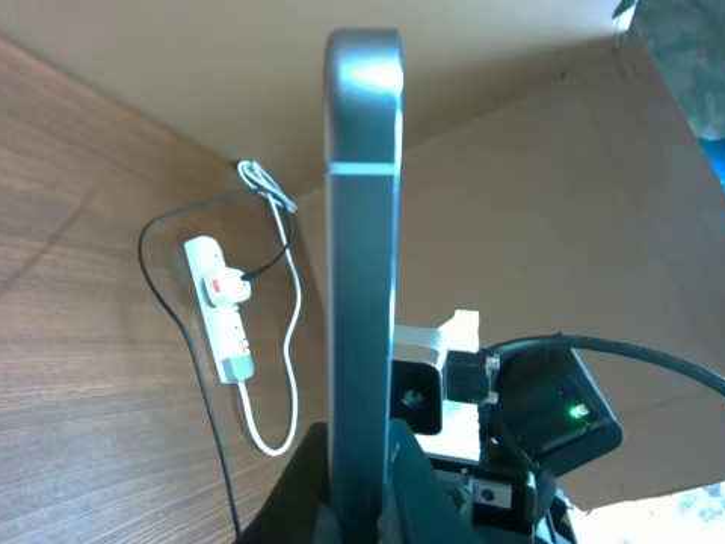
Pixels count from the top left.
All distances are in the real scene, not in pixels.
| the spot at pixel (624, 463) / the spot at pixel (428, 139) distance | 705 millimeters. |
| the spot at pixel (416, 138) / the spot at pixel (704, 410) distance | 708 millimeters. |
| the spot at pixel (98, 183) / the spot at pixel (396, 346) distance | 498 millimeters. |
